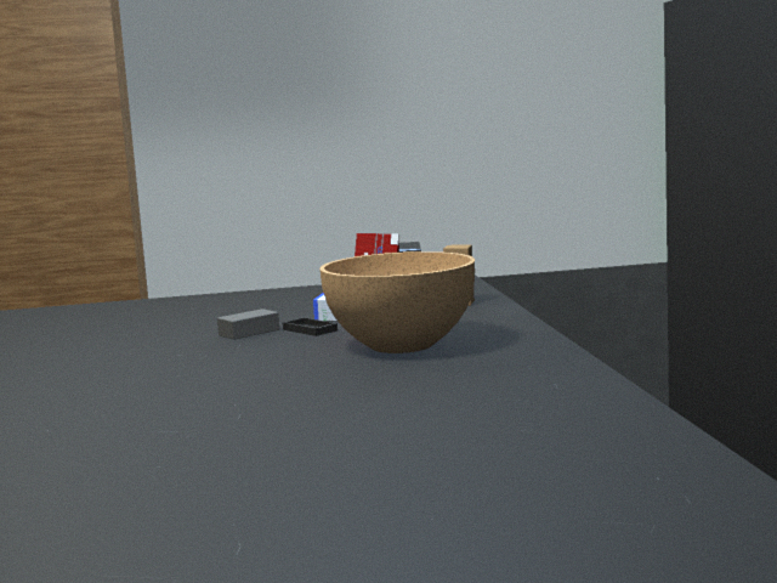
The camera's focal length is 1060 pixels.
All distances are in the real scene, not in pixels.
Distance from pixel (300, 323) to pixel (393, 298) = 26.6 cm
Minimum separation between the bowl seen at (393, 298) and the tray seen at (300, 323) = 6.1 cm
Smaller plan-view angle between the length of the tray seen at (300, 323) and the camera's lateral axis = 47°
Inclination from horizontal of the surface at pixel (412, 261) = 87°
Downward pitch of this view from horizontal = 10°
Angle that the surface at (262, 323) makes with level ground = 90°
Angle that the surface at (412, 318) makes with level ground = 64°
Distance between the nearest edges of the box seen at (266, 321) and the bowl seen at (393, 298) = 12.1 cm
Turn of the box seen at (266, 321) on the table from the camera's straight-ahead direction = 52°
